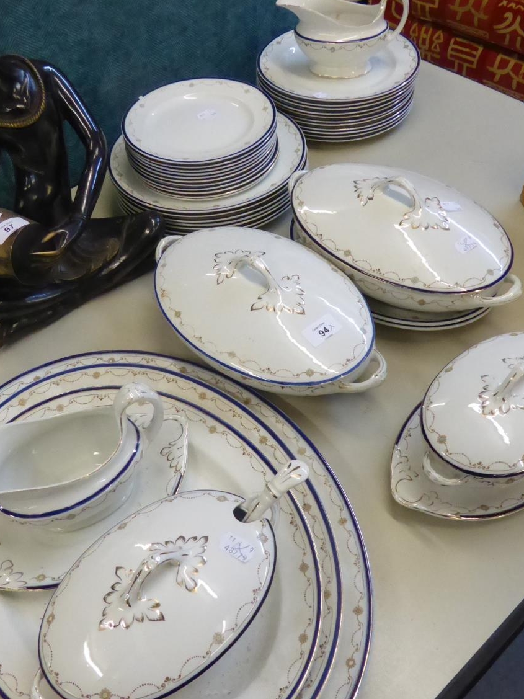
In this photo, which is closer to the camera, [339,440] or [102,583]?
[102,583]

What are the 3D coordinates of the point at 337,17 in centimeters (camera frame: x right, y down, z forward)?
(11, -50, 96)

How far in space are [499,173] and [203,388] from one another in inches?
22.3

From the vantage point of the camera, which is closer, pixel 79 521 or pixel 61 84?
pixel 79 521

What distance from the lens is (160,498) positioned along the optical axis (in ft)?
1.75

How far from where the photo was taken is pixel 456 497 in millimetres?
563

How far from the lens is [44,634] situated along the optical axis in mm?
417

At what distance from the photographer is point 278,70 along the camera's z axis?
0.97 meters

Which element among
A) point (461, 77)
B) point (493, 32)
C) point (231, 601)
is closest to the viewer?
point (231, 601)

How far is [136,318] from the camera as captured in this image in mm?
754

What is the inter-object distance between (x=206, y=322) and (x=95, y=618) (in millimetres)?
291

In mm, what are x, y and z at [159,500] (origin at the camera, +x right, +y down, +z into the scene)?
(-81, 120, 490)

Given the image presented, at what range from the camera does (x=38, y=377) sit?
62 centimetres

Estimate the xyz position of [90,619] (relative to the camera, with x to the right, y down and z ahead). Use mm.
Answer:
(-115, 182, 411)

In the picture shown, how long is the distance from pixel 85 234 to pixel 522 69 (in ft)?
5.07

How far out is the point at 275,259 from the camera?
63 centimetres

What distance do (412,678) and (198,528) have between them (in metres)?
0.22

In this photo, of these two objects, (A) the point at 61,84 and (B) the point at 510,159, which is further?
(B) the point at 510,159

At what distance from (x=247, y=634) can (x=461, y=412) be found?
0.84 feet

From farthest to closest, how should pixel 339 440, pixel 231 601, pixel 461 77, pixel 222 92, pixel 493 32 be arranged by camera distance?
1. pixel 493 32
2. pixel 461 77
3. pixel 222 92
4. pixel 339 440
5. pixel 231 601

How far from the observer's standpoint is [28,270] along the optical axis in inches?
25.5

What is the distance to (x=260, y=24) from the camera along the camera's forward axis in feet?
3.50

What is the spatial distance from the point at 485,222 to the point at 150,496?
1.48 ft
